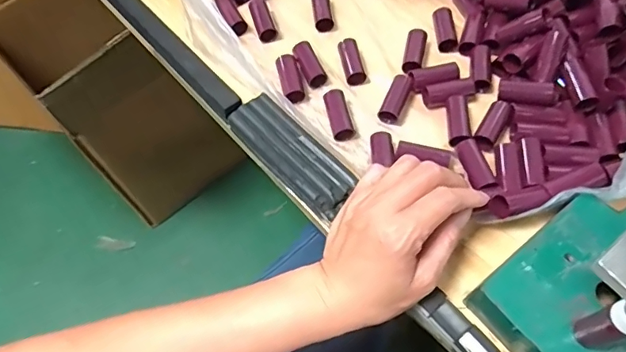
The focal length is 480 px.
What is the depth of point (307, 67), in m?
0.466
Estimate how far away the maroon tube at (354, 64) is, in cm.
48.5
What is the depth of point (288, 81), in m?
0.461
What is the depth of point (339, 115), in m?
0.442
